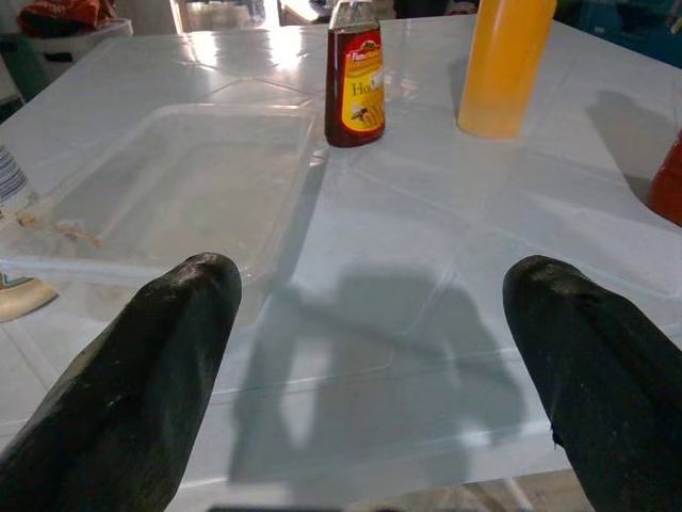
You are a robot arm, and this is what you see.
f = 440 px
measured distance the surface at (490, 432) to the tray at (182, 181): 10.2in.
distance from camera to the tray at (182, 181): 12.4in.
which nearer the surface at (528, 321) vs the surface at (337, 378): The surface at (528, 321).
